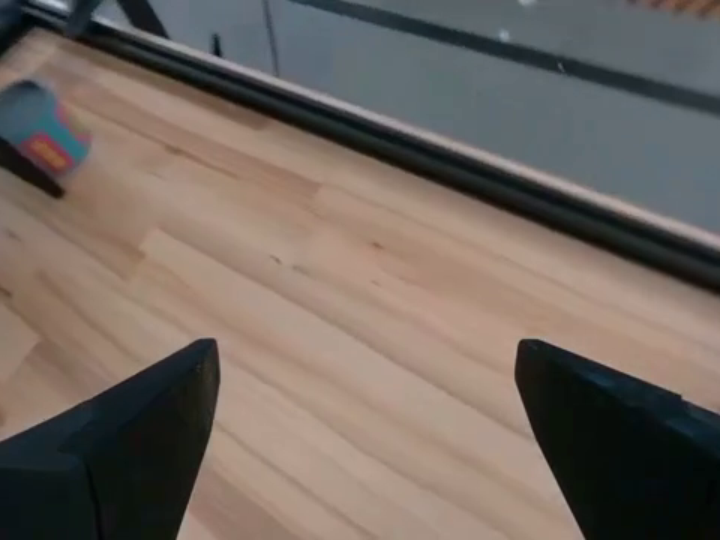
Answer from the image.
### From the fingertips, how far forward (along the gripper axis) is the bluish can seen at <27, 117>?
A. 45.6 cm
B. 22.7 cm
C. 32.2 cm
C.

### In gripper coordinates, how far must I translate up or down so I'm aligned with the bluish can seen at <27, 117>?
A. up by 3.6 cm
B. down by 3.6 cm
A.

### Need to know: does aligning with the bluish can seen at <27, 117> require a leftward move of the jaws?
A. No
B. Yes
B.

